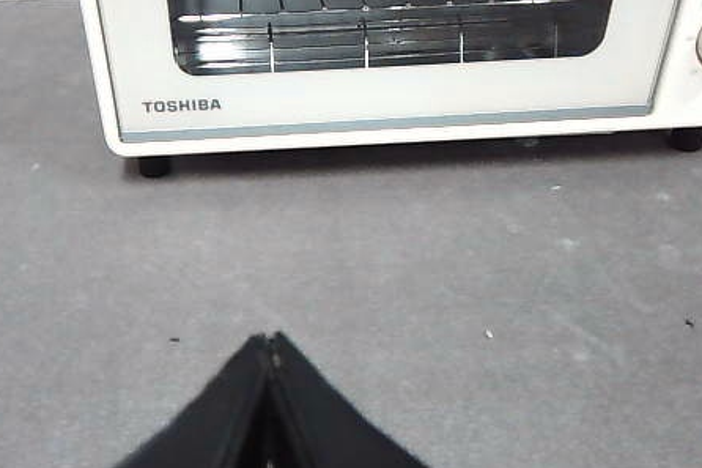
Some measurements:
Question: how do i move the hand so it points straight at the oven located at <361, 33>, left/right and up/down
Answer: Right 1.9 inches, then up 1.1 inches.

